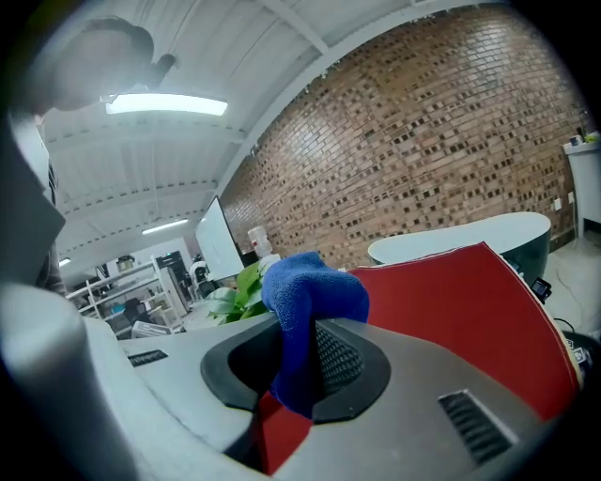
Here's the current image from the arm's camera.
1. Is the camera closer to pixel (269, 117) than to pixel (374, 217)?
No.
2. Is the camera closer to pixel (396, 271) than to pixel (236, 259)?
Yes.
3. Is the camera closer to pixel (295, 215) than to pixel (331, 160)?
No.
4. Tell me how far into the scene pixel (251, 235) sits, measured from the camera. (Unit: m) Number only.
2.14
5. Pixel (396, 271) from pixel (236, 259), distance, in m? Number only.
1.56
